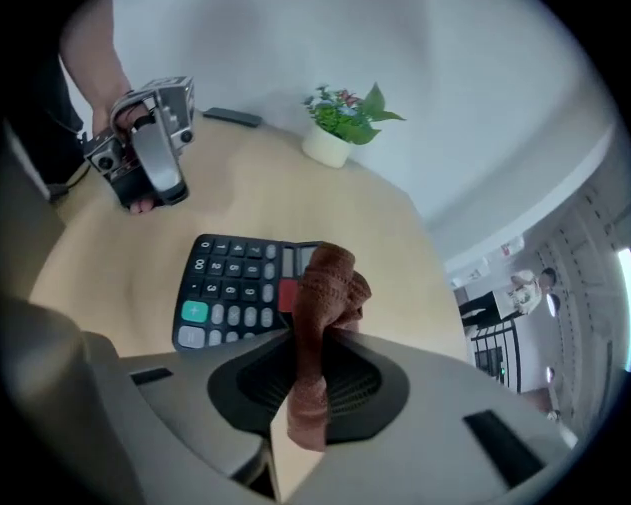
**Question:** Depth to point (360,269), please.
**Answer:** About 0.243 meters.

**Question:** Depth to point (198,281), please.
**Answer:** About 0.114 meters.

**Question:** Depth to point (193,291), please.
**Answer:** About 0.109 meters.

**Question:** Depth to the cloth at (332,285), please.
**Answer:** About 0.097 meters.

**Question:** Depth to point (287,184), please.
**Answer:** About 0.259 meters.

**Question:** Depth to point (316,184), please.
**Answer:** About 0.301 meters.

